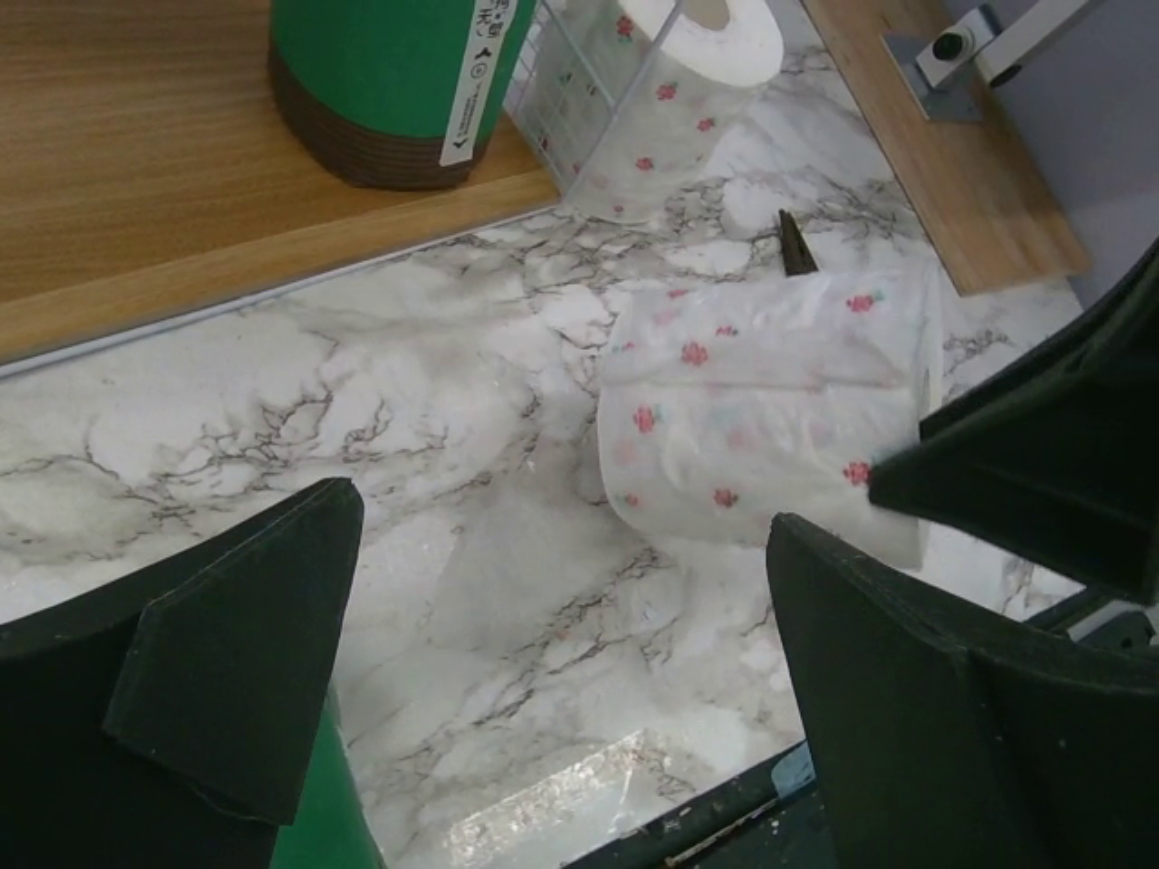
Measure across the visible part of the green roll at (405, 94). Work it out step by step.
True span ≈ 10.8 cm
Edge pixels: (276, 94), (502, 94)
Apparent span = 502 - 276 = 226 px
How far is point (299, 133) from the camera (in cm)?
34.2
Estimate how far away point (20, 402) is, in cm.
26.8
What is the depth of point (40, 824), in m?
0.065
